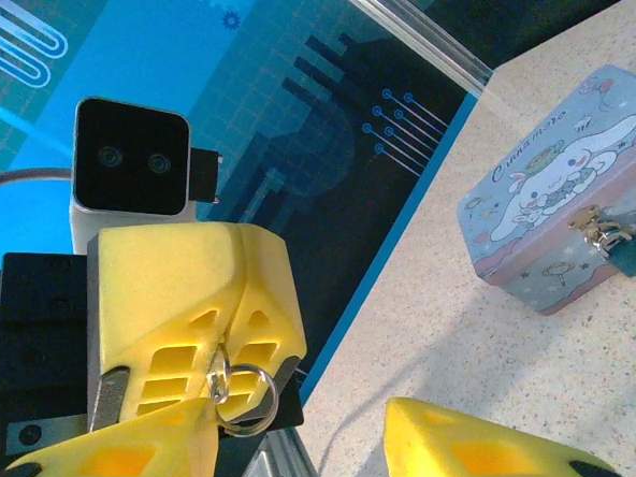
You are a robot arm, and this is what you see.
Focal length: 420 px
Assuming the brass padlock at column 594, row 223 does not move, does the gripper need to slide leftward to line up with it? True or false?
False

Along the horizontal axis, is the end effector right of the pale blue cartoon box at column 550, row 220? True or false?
False

